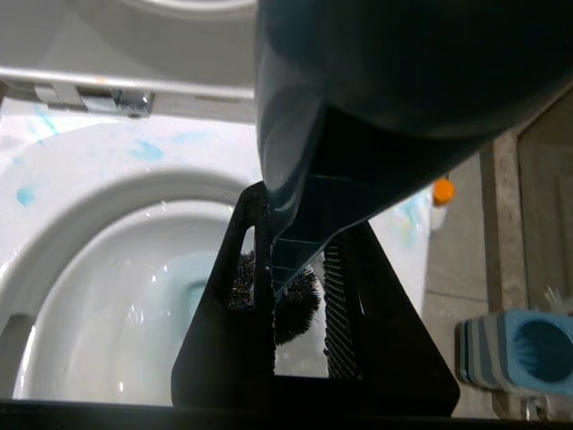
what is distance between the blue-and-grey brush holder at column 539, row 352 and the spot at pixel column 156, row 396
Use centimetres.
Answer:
around 50.1 centimetres
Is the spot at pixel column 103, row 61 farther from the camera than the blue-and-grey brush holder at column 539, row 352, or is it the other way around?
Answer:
the blue-and-grey brush holder at column 539, row 352
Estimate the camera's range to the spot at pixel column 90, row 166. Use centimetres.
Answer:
around 32.4 centimetres
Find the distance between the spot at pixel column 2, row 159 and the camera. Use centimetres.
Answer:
around 32.2 centimetres
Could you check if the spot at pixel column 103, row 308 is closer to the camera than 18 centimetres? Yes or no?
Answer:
no
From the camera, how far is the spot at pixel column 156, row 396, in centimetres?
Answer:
around 41.5 centimetres
